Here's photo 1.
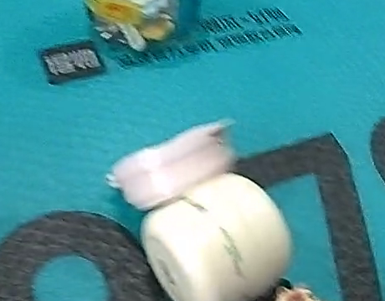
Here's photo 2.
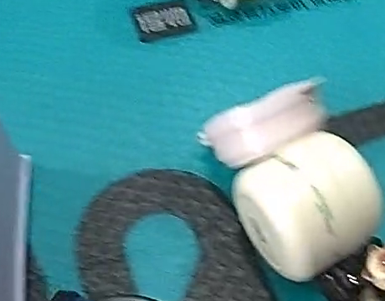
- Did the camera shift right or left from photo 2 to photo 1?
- right
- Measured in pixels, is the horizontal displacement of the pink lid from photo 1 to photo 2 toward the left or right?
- right
